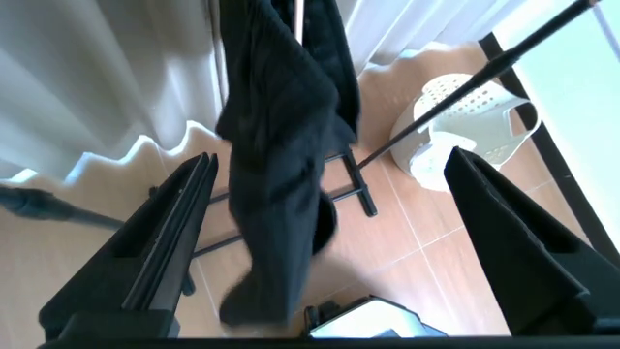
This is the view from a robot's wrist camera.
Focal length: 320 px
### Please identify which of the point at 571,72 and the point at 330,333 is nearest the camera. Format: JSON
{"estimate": "point at 330,333"}

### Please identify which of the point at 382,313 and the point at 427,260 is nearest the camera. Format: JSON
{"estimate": "point at 382,313"}

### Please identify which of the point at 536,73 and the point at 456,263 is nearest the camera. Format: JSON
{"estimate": "point at 456,263"}

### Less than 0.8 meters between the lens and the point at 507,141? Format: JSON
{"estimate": false}

